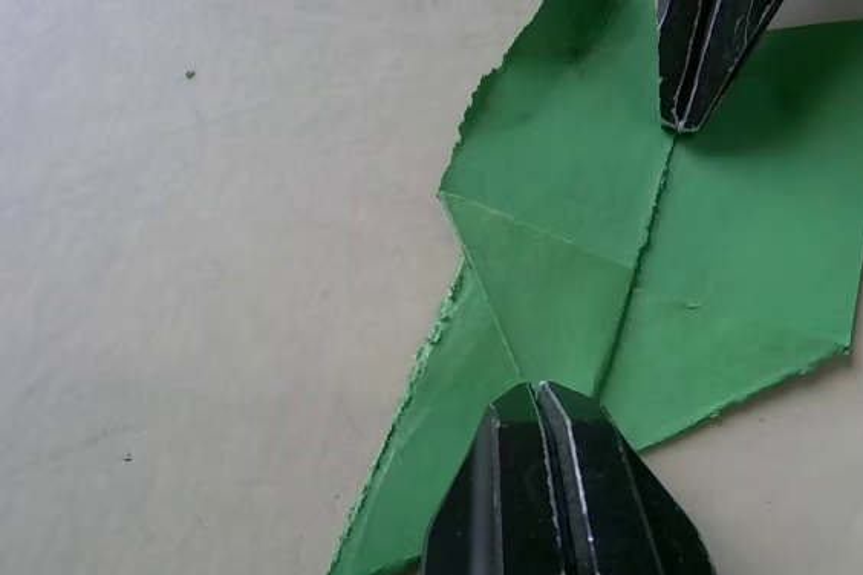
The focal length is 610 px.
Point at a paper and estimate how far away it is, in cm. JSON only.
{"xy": [651, 271], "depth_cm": 11.5}
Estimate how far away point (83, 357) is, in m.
0.108
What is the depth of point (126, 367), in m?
0.108
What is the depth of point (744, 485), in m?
0.099
